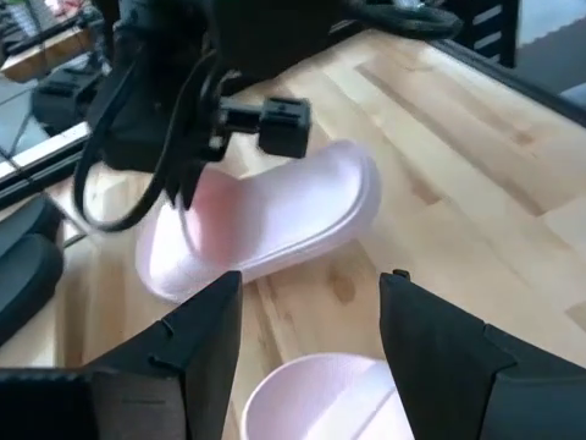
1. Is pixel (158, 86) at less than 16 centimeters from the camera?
no
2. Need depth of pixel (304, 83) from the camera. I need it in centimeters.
57.1 centimeters
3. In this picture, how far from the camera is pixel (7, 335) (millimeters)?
330 millimeters
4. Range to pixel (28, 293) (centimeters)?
33.1 centimeters
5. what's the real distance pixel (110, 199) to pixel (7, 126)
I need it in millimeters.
3844 millimeters
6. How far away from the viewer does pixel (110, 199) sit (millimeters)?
528 millimeters
